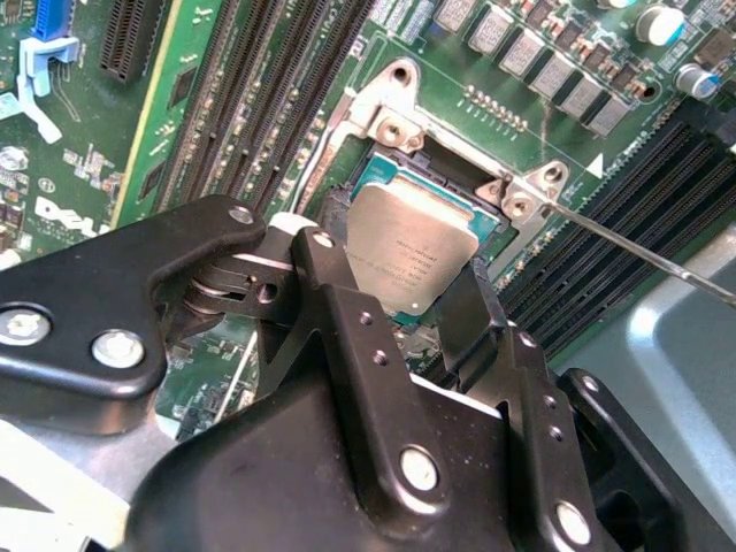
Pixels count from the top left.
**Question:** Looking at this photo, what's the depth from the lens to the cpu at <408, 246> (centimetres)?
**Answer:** The camera is 14.6 centimetres from the cpu at <408, 246>.

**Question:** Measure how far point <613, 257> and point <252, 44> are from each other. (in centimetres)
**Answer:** They're about 13.2 centimetres apart.

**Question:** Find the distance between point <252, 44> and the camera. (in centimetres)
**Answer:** It's 12.0 centimetres away.

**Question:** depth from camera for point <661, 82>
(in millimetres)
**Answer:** 124 millimetres or so.

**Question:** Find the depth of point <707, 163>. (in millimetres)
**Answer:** Estimated at 134 millimetres.

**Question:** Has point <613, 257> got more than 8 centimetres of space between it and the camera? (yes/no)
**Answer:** yes

